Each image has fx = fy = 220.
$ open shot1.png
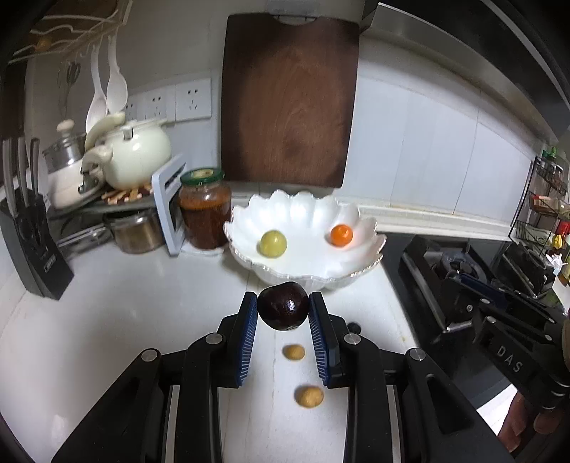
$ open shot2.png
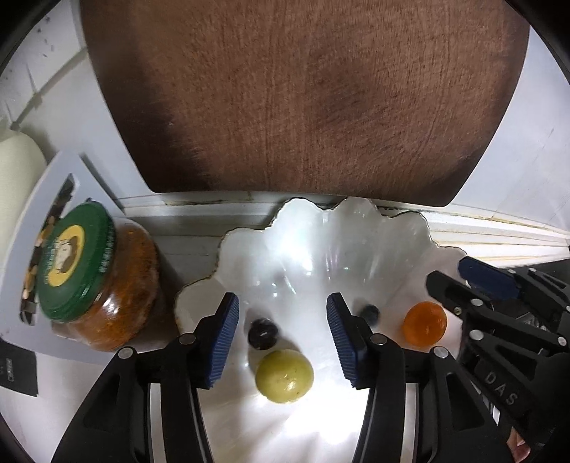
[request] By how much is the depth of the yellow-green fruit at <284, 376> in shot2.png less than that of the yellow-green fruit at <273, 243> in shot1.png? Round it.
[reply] 24 cm
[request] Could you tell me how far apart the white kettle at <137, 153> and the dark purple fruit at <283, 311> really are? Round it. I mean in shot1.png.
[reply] 37 cm
